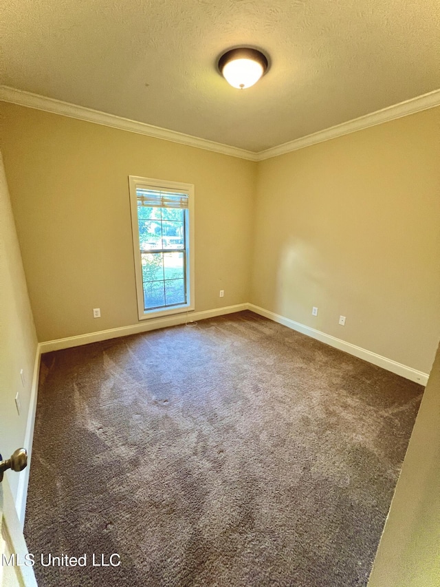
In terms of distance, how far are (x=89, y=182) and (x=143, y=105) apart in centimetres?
96

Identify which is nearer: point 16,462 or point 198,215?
point 16,462

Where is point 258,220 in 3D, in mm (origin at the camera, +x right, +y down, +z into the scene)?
(622, -1188, 3932)

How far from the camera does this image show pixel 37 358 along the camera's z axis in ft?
7.98

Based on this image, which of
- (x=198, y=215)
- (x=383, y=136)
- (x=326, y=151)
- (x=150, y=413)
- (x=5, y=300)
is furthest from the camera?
(x=198, y=215)

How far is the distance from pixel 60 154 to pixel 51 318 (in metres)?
1.71

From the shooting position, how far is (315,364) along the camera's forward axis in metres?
2.65

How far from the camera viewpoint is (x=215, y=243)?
3.70m

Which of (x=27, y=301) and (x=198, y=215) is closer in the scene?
(x=27, y=301)

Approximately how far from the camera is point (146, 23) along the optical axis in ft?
4.54

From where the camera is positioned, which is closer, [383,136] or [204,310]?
[383,136]

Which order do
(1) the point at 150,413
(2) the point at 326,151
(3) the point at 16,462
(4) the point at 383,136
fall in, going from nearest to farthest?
(3) the point at 16,462 < (1) the point at 150,413 < (4) the point at 383,136 < (2) the point at 326,151

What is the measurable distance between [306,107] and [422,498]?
282 centimetres

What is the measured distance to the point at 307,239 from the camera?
3.22m

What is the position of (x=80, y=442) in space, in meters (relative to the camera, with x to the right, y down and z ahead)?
(-0.94, 1.01, 1.63)

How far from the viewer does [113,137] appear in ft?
8.70

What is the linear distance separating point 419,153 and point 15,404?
3.60 meters

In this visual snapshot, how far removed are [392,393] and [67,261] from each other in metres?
3.53

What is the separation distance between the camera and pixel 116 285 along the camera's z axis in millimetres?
3023

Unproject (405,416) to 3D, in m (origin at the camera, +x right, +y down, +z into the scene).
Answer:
(1.49, 0.99, 1.94)

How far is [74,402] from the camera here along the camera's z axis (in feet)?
6.52

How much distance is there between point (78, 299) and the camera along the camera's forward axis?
2.81 metres

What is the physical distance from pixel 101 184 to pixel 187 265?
145cm
